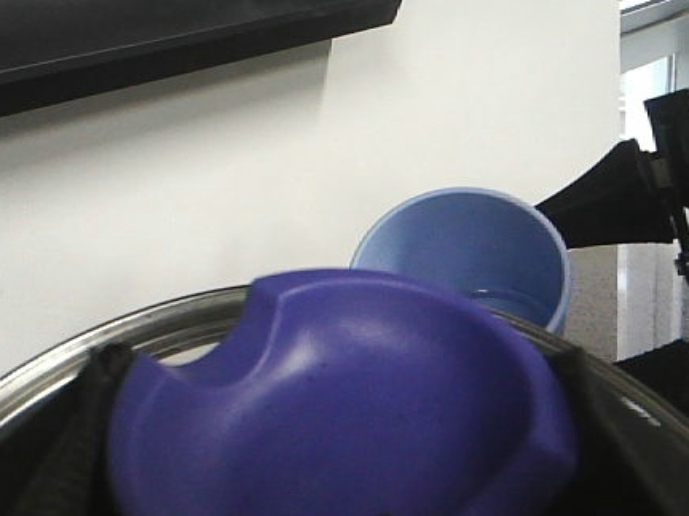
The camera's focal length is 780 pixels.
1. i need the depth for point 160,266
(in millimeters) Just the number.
530
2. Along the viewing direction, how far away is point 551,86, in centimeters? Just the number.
76.0
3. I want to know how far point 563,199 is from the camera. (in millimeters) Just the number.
339
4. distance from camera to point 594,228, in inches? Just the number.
12.8
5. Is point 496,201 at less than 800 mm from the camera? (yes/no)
yes
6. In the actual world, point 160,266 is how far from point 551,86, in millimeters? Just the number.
435
